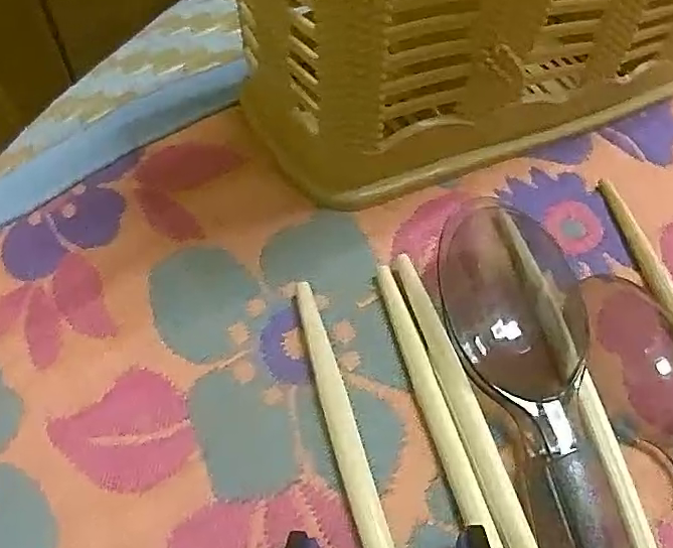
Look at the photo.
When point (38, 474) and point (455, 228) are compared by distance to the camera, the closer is point (38, 474).
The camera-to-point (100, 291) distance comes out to 16.1 cm.
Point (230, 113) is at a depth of 19.9 cm.
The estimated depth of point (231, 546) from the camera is 12.3 cm.
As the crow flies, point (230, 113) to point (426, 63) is 7.7 cm.
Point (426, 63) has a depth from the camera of 14.6 cm.
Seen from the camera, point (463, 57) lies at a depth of 14.9 cm.
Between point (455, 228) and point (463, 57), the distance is 4.8 cm.
